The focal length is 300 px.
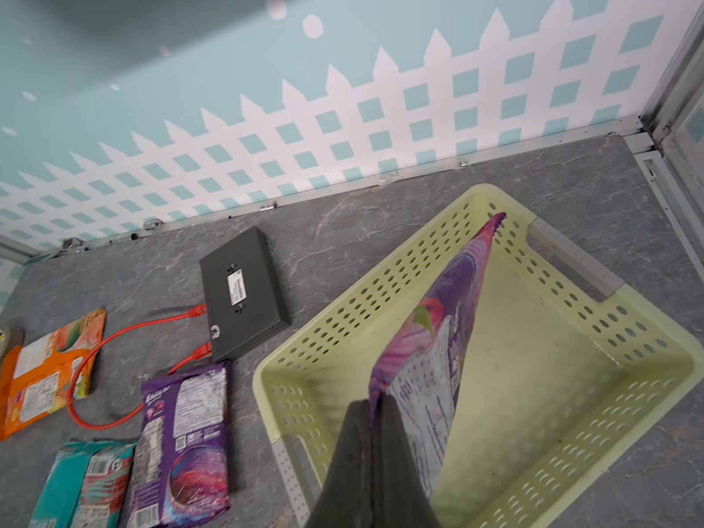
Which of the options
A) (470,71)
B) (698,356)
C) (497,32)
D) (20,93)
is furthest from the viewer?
(20,93)

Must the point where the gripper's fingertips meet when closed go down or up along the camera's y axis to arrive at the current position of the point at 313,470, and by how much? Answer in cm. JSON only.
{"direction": "down", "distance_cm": 12.4}

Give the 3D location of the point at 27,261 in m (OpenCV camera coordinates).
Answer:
(-0.709, -0.007, 0.697)

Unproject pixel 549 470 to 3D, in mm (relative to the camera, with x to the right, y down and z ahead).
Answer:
(154, 150, 224)

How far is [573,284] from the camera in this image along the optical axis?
255 millimetres

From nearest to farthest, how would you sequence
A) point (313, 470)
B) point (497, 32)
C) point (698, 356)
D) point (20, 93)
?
point (698, 356) → point (313, 470) → point (497, 32) → point (20, 93)

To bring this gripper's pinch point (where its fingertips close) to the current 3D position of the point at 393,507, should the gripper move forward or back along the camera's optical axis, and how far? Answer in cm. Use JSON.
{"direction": "back", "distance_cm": 3.9}

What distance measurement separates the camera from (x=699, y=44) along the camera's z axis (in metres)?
0.283

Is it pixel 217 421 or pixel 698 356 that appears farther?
pixel 217 421

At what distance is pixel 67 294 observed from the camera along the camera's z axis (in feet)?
1.951

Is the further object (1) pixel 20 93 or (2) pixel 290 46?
(1) pixel 20 93

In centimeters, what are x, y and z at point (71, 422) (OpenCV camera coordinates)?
(-40.4, 21.3, 46.2)

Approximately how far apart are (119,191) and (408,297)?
53.6 centimetres

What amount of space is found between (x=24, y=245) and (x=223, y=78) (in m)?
0.689

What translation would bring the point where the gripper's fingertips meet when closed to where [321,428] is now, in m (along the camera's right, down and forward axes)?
(-0.038, 0.115, 0.227)

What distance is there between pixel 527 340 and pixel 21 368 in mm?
748

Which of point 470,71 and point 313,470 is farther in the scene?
point 470,71

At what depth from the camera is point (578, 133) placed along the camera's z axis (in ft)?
1.274

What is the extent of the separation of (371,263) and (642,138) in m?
0.381

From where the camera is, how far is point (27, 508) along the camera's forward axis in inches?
16.78

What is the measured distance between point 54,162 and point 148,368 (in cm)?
33.9

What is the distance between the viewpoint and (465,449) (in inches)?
10.85

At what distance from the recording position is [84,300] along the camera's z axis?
0.568 meters

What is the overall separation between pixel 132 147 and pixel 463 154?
498mm

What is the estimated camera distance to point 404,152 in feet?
1.466

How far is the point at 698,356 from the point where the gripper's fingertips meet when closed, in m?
0.241

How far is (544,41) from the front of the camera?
0.308 meters
